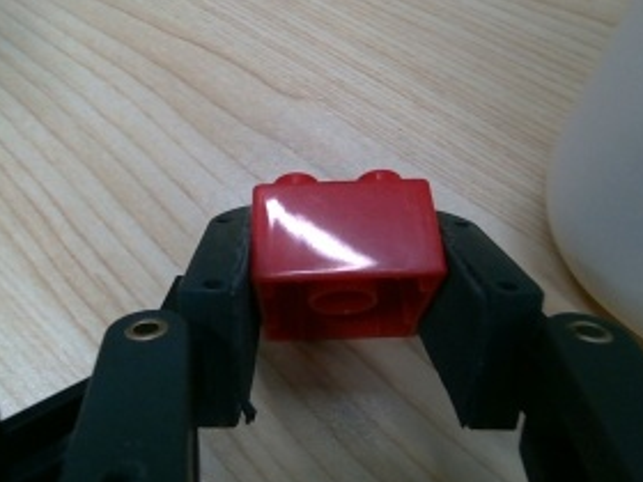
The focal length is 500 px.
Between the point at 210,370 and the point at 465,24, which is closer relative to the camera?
the point at 210,370

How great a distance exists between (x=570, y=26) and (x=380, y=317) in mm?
120

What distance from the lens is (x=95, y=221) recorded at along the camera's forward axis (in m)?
0.122

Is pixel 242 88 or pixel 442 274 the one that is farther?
pixel 242 88

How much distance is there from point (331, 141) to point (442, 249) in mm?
61

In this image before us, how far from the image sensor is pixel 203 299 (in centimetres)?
6.9

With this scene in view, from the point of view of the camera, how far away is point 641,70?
0.072m

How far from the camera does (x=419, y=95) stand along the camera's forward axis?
14.2 cm

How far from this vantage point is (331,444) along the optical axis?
0.098 meters

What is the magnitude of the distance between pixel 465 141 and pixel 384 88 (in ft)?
0.092

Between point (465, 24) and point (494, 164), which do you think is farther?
point (465, 24)

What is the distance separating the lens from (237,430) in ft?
0.324

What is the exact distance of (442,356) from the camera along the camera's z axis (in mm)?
84

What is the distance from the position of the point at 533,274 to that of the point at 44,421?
0.327ft

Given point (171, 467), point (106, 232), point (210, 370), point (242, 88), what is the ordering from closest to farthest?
point (171, 467) → point (210, 370) → point (106, 232) → point (242, 88)

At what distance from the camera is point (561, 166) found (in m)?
0.098

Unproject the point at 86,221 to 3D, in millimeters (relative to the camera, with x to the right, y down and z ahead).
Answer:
(-59, -5, 122)

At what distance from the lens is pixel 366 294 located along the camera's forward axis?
0.286ft

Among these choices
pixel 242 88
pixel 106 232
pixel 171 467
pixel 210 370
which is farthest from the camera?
pixel 242 88

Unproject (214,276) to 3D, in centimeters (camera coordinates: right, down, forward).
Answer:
(-1.6, 0.5, 7.2)

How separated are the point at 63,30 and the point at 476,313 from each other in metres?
0.158

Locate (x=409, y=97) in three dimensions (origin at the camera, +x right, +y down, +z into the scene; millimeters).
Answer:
(25, -41, 141)

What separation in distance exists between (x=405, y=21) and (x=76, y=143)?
4.15 inches
